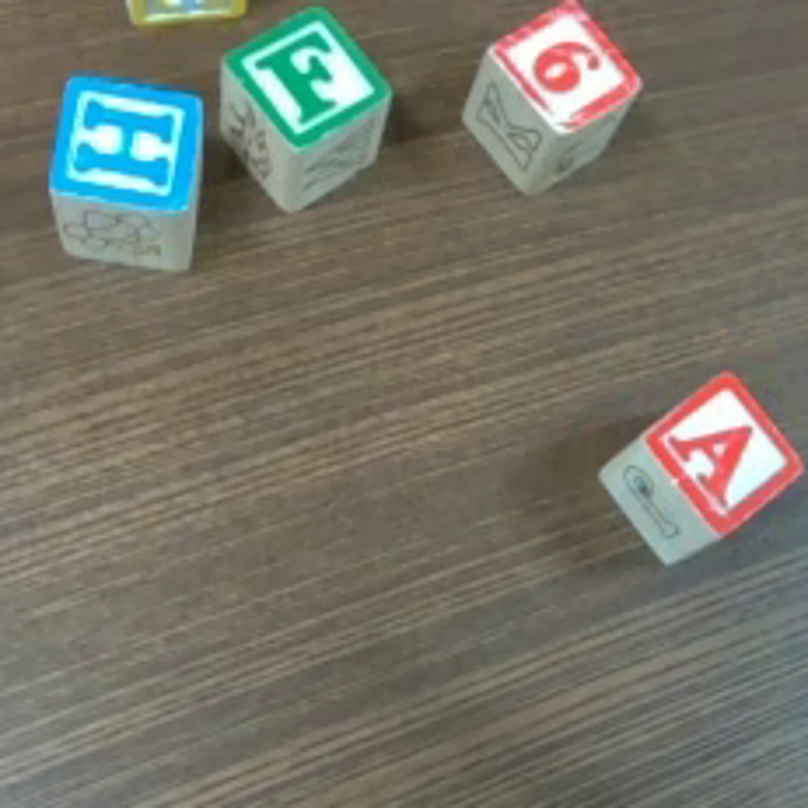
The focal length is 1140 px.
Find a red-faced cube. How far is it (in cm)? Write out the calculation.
Pixel: (554, 85)
Edge pixels: (485, 150), (612, 46)
Span in pixels = √((612 - 485)² + (150 - 46)²) = 164 px
Physical span ≈ 4.0 cm
Distance from the camera = focal length × physical span / span in pixels = 1140 × 4.0 / 164 = 27.8 cm
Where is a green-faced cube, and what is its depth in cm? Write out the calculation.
Pixel: (306, 85)
Edge pixels: (255, 43), (354, 174)
Span in pixels = √((354 - 255)² + (174 - 43)²) = 164 px
Physical span ≈ 3.8 cm
Distance from the camera = focal length × physical span / span in pixels = 1140 × 3.8 / 164 = 26.4 cm
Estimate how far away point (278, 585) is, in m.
0.259
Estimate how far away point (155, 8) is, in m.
0.282
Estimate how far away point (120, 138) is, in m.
0.246
